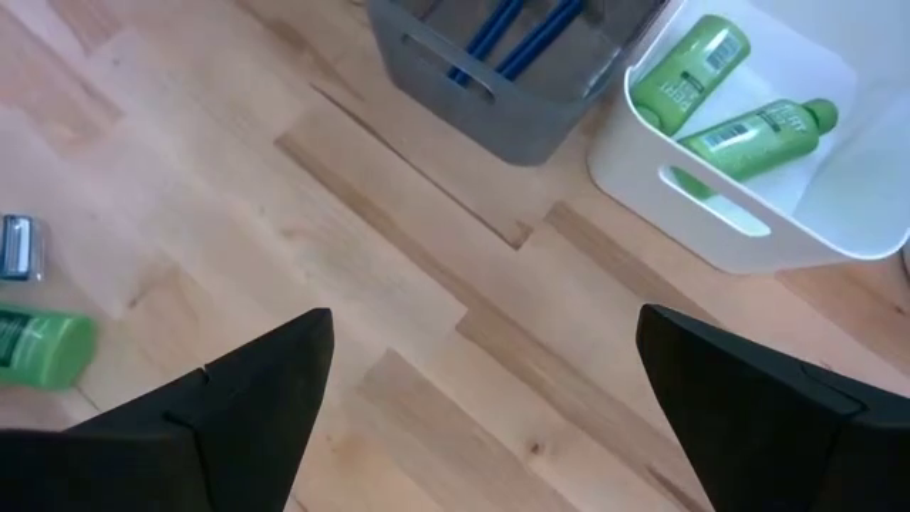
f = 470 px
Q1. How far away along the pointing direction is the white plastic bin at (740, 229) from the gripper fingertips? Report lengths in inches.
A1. I'd say 4.7 in.

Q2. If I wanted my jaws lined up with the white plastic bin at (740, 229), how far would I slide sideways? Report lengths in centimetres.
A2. I'd say 13.0 cm right.

